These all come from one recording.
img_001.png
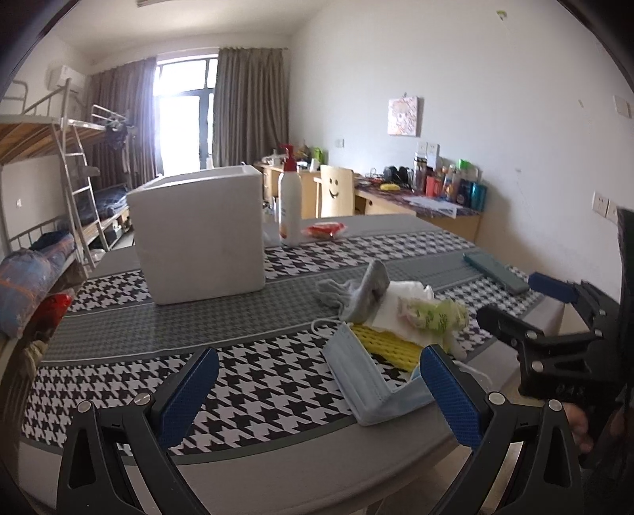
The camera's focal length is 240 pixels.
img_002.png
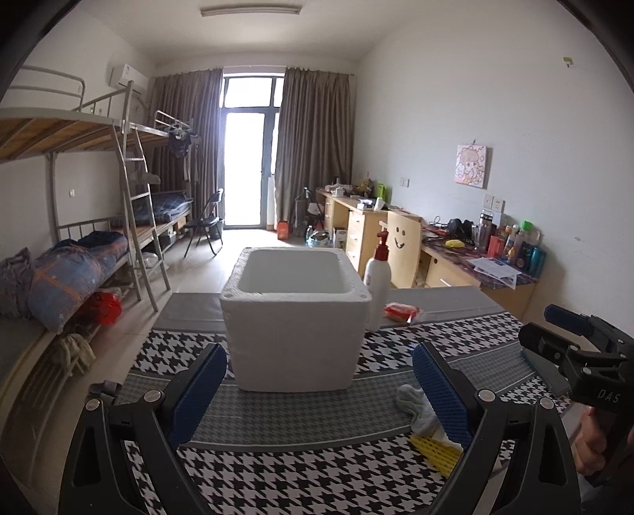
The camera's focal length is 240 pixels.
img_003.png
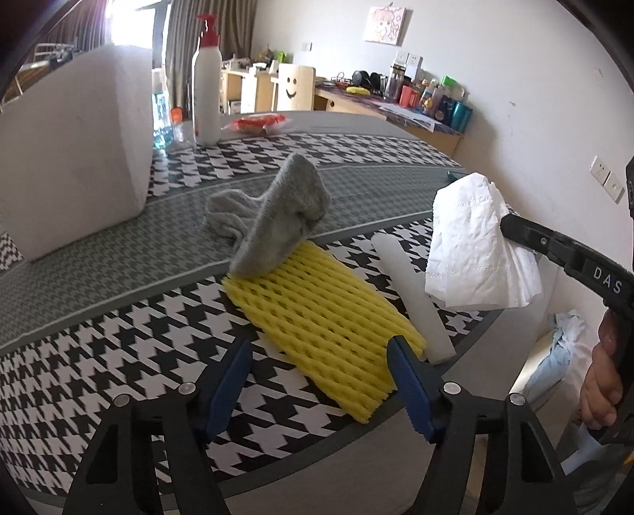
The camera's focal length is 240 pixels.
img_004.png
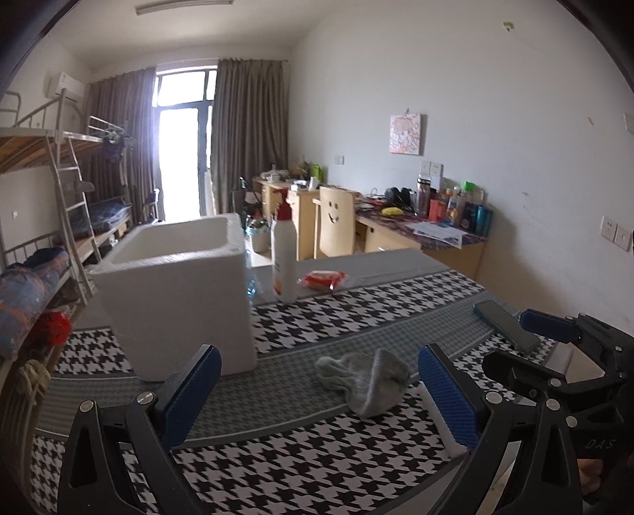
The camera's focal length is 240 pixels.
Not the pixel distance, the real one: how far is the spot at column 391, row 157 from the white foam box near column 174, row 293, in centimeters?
177.0 centimeters.

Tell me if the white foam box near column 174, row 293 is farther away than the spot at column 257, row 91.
No.

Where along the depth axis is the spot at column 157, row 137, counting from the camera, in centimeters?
256.1 centimeters.

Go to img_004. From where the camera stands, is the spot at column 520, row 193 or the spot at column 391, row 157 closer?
The spot at column 520, row 193.

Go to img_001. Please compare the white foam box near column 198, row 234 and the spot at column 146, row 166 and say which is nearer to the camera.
The white foam box near column 198, row 234.

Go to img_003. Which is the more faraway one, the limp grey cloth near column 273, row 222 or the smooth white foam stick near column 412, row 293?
The smooth white foam stick.

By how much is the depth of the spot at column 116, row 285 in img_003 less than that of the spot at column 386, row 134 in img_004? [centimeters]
143.6 centimeters.

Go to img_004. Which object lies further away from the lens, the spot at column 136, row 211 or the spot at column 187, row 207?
The spot at column 187, row 207.

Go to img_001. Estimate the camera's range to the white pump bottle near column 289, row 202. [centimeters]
44.0 centimeters.

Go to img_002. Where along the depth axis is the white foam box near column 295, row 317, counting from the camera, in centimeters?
26.7 centimeters.

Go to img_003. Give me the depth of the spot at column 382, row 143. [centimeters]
38.6 centimeters.

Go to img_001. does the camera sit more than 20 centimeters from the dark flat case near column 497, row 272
Yes.

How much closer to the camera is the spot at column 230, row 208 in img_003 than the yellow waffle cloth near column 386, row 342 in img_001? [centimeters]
6.6 centimeters.

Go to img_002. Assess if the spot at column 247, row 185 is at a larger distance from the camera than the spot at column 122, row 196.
Yes.

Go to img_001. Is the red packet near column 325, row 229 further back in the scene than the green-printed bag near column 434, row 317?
Yes.

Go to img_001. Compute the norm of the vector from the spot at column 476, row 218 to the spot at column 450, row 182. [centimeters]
24.4 centimeters.

